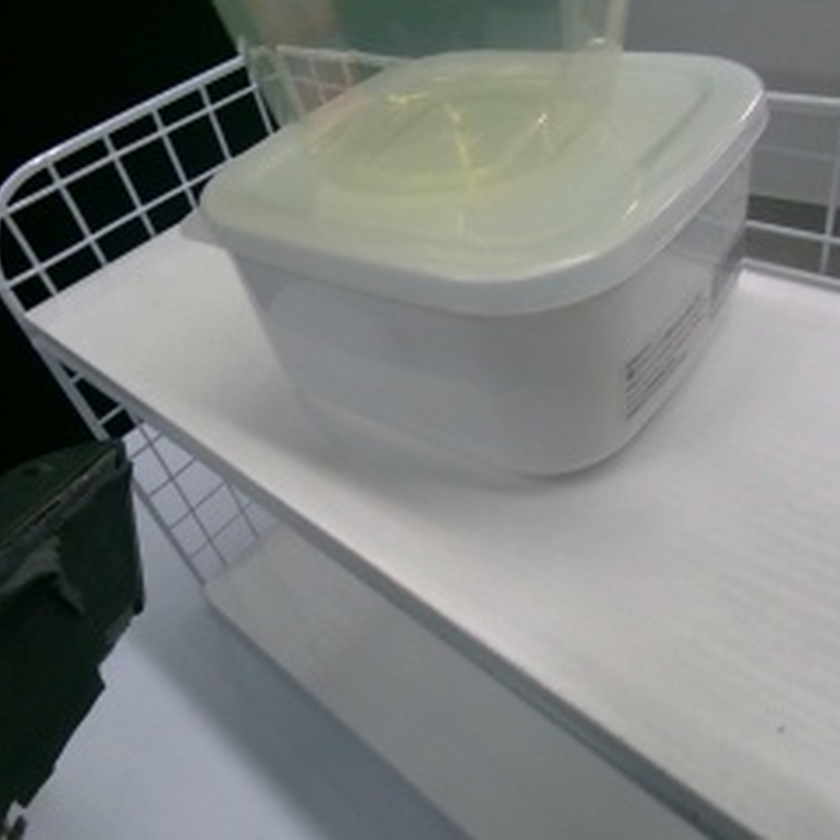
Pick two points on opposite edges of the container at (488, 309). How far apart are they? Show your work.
Actual size ≈ 12.5 cm
Edges: (267, 336), (739, 230)
Apparent size = √((739 - 267)² + (336 - 230)²) = 484 px
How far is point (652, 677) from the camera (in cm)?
14.5
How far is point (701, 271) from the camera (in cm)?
17.9
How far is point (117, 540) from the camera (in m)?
0.085
